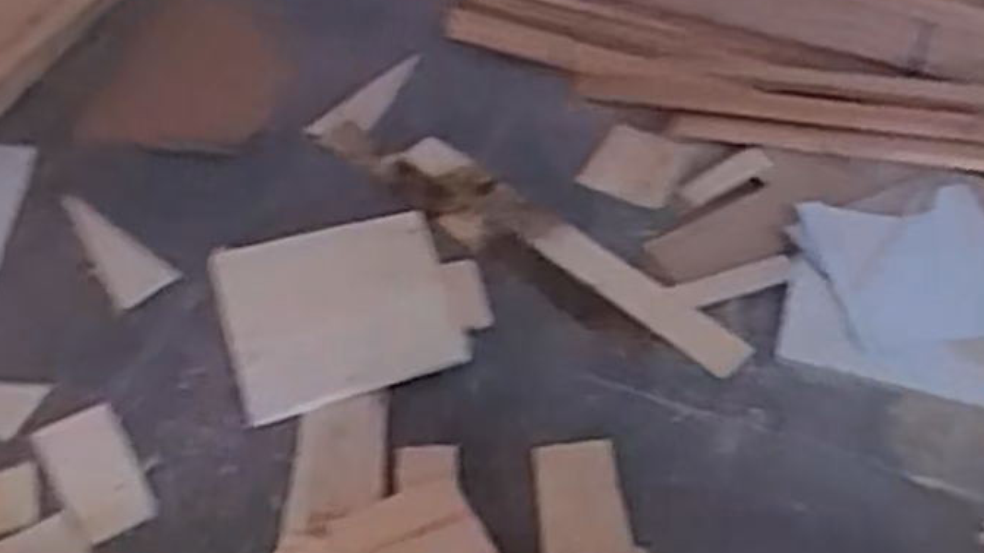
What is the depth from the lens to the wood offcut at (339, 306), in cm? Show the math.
Edge pixels: (224, 341), (445, 278)
True size parallel to the image plane ≈ 36.6 cm
Size in pixels = √((445 − 224)² + (341 − 278)²) = 230 px
Focal length ≈ 1160 px
Depth = focal length × true size ÷ size in pixels = 1160 × 36.6 ÷ 230 = 184.6 cm
